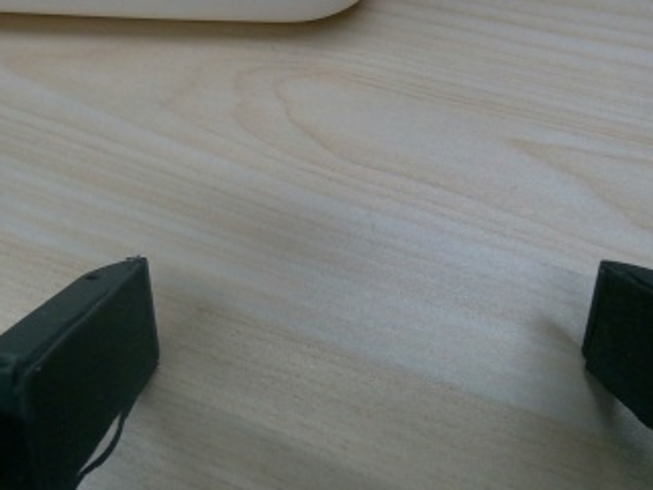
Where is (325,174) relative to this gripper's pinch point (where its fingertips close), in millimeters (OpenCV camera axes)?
(-9, -25, 6)

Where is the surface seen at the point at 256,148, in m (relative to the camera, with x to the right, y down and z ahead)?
(-0.019, -0.027, 0.123)

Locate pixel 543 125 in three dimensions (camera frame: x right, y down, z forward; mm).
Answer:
(62, -34, 125)

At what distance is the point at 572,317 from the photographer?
0.099 m

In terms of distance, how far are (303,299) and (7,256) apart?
74 millimetres

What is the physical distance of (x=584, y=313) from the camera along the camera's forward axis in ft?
0.326

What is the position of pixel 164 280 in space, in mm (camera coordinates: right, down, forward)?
(-38, 8, 104)

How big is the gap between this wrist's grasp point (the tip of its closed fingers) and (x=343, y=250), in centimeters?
0.9

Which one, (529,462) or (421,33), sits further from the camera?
(421,33)

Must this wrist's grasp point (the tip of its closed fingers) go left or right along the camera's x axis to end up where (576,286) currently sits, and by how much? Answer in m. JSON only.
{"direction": "right", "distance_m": 0.049}

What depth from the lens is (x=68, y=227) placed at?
11.2 centimetres

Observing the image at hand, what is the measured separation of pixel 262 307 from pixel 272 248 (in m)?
0.015

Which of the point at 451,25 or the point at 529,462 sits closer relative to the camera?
the point at 529,462

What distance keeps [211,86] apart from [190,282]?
64 mm

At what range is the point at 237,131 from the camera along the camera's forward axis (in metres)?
0.125

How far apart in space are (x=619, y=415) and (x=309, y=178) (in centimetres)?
8.6

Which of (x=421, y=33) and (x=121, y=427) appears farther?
(x=421, y=33)

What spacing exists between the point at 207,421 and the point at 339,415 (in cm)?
2.7

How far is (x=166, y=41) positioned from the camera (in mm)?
144

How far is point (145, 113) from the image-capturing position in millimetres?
129

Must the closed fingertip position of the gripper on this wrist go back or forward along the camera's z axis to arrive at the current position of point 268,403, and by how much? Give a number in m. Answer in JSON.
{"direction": "back", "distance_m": 0.021}

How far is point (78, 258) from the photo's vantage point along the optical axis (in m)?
0.107

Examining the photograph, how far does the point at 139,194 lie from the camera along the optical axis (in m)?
0.116

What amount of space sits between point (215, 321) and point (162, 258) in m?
0.022

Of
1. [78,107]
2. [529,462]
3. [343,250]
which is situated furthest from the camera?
[78,107]

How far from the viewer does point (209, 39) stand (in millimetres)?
144

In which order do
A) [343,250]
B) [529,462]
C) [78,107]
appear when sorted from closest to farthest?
[529,462]
[343,250]
[78,107]
